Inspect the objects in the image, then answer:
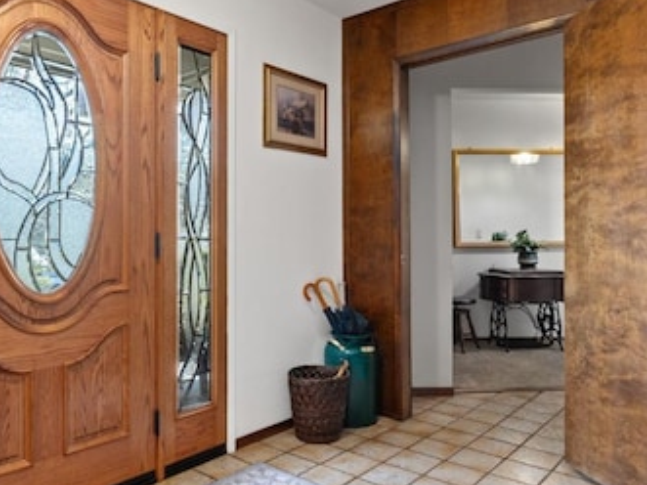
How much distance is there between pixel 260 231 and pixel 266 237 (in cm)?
6

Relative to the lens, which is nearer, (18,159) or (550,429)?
(18,159)

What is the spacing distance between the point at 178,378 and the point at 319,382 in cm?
76

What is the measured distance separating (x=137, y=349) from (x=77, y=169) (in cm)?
82

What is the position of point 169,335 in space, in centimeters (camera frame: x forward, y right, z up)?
(253, -73, -44)

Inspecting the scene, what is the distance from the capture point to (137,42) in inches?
93.7

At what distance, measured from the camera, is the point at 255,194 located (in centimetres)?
294

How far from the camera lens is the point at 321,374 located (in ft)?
10.3

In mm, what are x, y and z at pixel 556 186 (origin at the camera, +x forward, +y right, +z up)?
(6076, 2560, 616)

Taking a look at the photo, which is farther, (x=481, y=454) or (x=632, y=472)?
(x=481, y=454)

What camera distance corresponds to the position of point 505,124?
5983 millimetres

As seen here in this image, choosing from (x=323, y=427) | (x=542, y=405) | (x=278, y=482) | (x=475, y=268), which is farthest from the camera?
(x=475, y=268)

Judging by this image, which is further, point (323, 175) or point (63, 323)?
point (323, 175)

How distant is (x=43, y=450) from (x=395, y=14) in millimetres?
2956

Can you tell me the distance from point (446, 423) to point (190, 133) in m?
2.29

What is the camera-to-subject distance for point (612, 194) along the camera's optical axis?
93.0 inches

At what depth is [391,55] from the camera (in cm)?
336

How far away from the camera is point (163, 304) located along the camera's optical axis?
2499 millimetres

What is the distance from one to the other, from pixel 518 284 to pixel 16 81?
4662mm

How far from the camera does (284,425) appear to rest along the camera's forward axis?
312cm

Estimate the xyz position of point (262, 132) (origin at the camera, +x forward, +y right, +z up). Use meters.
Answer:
(2.98, -0.34, 0.61)

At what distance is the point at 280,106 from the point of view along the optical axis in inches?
122

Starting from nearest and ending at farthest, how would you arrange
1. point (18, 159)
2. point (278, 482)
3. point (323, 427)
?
1. point (18, 159)
2. point (278, 482)
3. point (323, 427)
